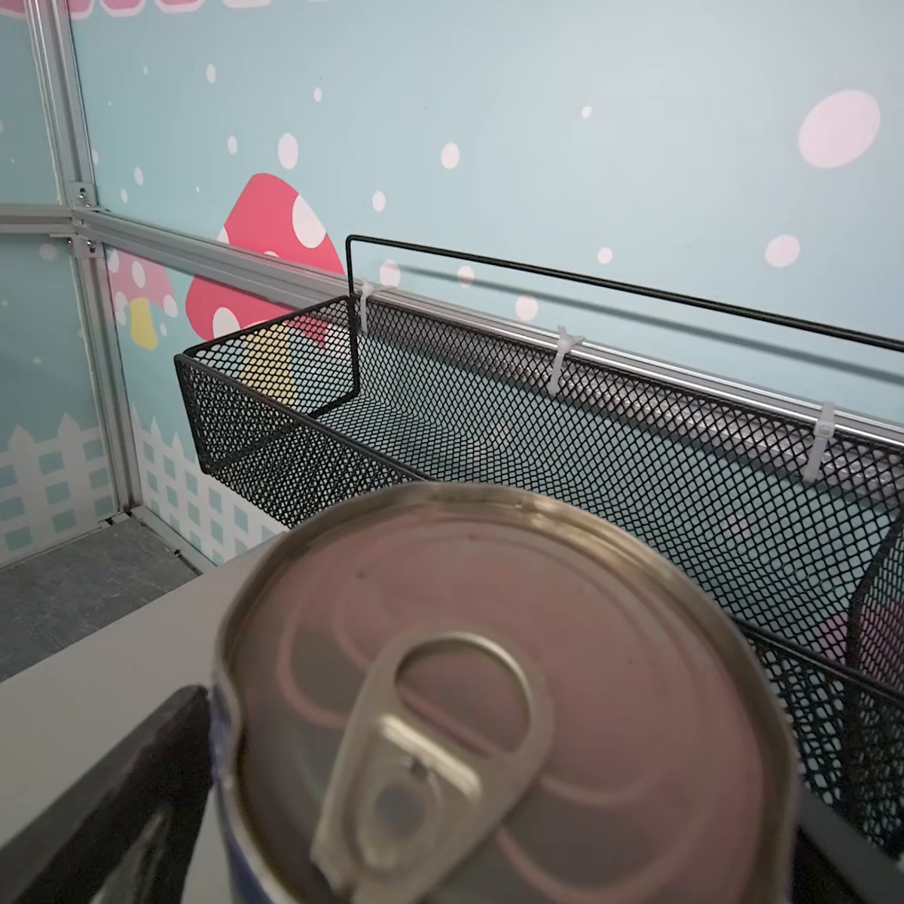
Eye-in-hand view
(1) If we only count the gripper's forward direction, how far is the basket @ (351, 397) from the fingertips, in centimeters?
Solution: around 34.0 cm
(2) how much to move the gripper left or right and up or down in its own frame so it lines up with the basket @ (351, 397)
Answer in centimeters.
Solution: 6.8 cm to the left, 8.3 cm down
